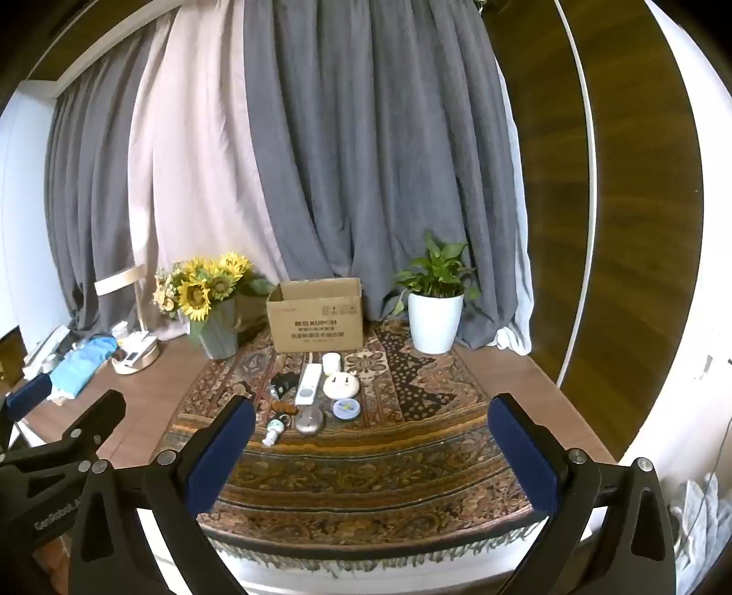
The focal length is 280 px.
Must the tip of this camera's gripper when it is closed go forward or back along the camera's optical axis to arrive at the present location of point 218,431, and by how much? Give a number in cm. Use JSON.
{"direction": "back", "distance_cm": 5.9}

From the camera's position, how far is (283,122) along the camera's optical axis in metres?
0.561

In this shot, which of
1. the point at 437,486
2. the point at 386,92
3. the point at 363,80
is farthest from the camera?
the point at 386,92

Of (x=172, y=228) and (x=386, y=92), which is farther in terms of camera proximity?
(x=172, y=228)

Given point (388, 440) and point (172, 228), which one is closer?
point (388, 440)

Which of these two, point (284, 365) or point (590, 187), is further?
point (284, 365)

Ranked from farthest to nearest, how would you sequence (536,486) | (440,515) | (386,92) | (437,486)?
(386,92), (437,486), (440,515), (536,486)

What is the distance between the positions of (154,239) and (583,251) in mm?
1153

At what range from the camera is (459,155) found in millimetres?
562

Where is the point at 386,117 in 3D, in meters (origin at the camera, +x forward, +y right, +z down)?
(0.604, 0.041, -0.511)

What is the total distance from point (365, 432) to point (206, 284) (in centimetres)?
44.7

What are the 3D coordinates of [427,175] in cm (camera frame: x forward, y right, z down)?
(61.1, 13.8, -33.4)

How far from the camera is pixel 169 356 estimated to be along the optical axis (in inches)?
26.91

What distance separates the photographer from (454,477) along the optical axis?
352 millimetres

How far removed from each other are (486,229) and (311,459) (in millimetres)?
580

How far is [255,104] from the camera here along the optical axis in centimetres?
57.2

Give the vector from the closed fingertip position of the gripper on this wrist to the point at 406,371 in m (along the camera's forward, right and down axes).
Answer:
(0.494, 0.080, 0.093)

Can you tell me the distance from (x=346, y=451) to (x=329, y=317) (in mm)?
338

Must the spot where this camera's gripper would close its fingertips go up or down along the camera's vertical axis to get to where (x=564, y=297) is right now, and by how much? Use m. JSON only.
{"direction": "up", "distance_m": 0.073}

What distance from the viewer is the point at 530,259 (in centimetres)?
62.1

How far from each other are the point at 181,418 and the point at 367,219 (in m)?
0.624

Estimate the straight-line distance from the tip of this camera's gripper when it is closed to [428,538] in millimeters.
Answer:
287

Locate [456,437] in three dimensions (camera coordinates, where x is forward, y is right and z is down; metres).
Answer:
(0.426, 0.144, 0.207)

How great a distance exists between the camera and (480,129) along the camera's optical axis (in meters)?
0.509

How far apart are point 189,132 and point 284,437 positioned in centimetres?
83.1

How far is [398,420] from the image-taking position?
1.568 feet

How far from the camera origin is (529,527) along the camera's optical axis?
0.248 m
